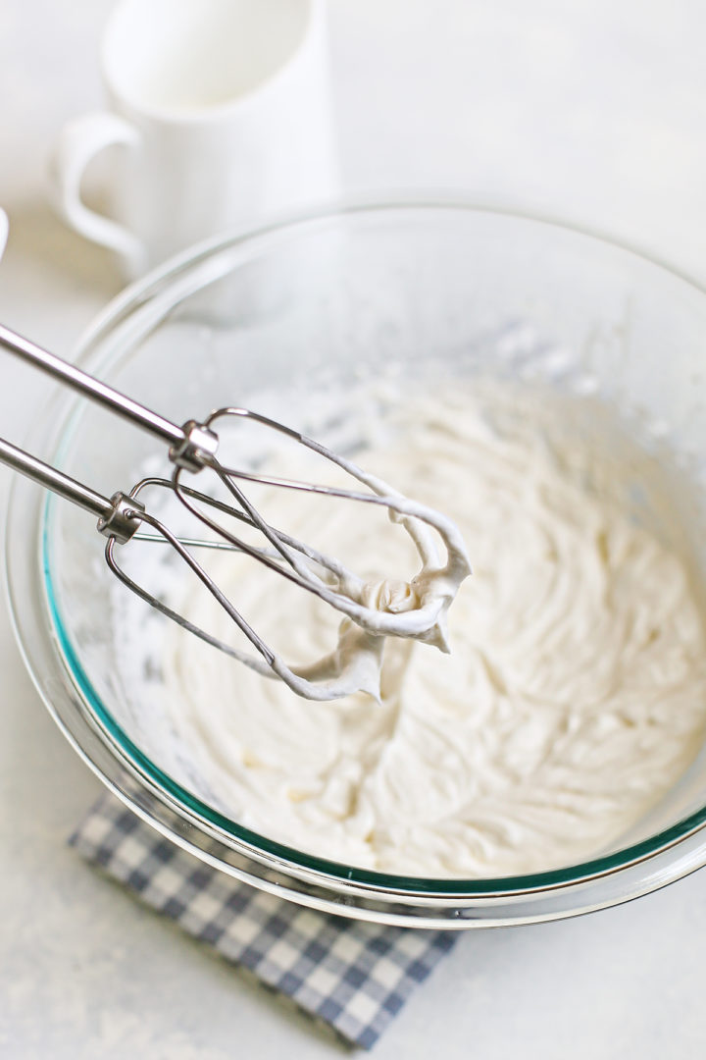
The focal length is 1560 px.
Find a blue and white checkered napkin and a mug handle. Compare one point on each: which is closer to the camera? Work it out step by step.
Blue and white checkered napkin: pixel (270, 928), depth ≈ 55.8 cm
Mug handle: pixel (71, 177), depth ≈ 64.0 cm
Comparison: 55.8 < 64.0
Answer: blue and white checkered napkin
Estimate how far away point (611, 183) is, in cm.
74.2
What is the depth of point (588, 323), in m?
0.658
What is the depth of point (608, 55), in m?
0.779
